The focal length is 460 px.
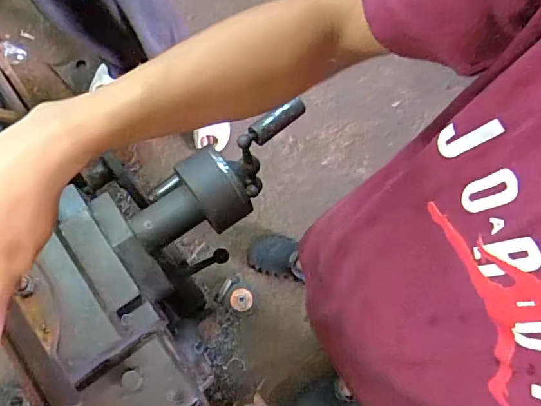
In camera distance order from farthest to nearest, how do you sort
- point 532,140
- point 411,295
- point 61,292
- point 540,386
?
point 61,292 > point 411,295 > point 540,386 > point 532,140

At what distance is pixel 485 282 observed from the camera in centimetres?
31.3

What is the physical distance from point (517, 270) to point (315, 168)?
4.164ft

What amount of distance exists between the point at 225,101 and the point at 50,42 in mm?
1658

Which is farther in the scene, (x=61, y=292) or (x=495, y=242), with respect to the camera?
(x=61, y=292)

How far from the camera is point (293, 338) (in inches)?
55.38

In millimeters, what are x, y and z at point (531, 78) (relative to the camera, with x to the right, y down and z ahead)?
(142, -68, 253)

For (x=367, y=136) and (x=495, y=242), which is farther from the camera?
(x=367, y=136)

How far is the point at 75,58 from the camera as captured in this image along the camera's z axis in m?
1.59

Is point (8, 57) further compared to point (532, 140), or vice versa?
point (8, 57)

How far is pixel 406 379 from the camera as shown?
1.452 ft

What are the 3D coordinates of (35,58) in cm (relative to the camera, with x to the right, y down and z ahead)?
(-84.9, -52.3, 168.2)

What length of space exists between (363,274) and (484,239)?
19.6cm

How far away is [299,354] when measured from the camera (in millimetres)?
1389

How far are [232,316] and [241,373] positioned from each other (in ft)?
0.54

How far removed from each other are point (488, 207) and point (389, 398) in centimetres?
28.5

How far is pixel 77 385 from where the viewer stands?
1.734 feet

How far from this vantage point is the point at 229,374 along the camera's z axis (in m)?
1.34

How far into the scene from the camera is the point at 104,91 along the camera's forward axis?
0.30 m

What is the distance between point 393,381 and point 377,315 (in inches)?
2.68

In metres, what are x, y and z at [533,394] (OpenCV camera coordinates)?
(0.171, 0.124, 0.301)

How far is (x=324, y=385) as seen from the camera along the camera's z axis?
1368 mm

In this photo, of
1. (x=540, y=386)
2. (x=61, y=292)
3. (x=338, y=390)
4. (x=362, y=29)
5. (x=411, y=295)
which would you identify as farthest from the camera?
(x=338, y=390)
